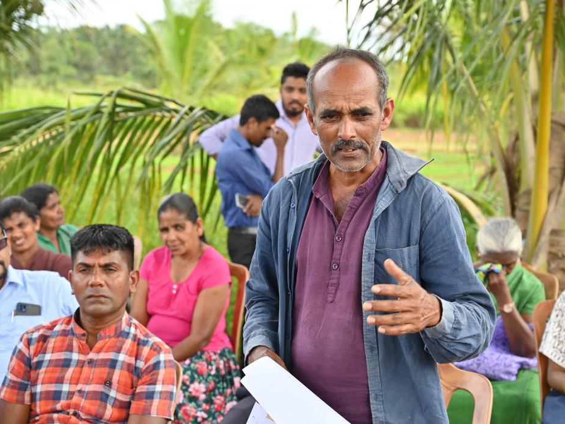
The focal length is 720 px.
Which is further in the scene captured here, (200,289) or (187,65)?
(187,65)

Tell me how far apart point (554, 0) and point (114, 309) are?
2.91 metres

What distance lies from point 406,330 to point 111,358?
1.27 meters

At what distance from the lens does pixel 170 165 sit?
548 inches

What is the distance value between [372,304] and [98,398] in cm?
127

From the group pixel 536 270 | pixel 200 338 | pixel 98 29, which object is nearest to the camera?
pixel 200 338

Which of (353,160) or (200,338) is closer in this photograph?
(353,160)

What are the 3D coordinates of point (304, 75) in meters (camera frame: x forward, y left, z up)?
(4.27, -0.13, 0.82)

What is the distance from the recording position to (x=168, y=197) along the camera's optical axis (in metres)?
3.65

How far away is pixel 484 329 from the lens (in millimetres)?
1492

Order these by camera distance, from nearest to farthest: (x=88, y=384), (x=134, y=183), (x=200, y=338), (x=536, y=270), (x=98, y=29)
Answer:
(x=88, y=384) < (x=200, y=338) < (x=536, y=270) < (x=98, y=29) < (x=134, y=183)

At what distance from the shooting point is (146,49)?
59.1 ft

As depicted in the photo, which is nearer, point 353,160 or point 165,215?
point 353,160

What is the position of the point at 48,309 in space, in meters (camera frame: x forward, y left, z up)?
(3.00, 0.99, -0.41)

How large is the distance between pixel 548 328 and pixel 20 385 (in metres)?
2.11

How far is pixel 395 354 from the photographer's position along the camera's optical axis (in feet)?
5.03

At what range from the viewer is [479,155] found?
6.29 meters

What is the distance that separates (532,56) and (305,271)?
386 centimetres

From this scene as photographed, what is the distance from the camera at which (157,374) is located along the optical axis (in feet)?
7.44

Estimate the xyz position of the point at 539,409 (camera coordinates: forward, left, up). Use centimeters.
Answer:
(334, -120, -92)

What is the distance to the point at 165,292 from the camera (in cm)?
353

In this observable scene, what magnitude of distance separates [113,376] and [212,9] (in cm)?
1287

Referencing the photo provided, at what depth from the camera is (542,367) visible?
310 centimetres
